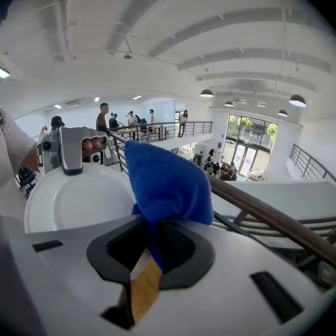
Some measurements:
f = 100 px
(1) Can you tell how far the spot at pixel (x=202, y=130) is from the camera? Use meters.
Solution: 6.861
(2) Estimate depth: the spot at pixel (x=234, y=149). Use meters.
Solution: 6.939
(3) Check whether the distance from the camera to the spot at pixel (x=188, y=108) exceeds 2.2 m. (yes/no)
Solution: yes
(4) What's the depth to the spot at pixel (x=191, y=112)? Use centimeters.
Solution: 553.6
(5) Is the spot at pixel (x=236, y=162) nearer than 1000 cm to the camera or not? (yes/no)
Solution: yes
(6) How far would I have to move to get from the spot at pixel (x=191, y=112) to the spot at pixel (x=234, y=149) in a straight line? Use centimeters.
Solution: 434.6
